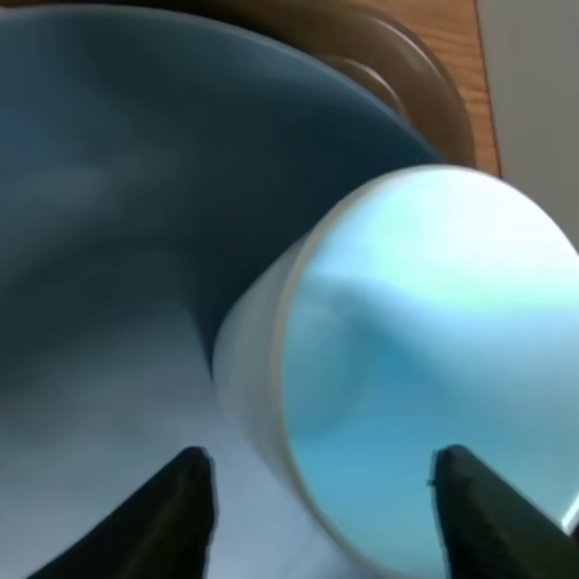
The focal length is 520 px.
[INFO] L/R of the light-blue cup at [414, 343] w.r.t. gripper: Right
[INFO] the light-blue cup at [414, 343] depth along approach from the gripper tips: 0.059m
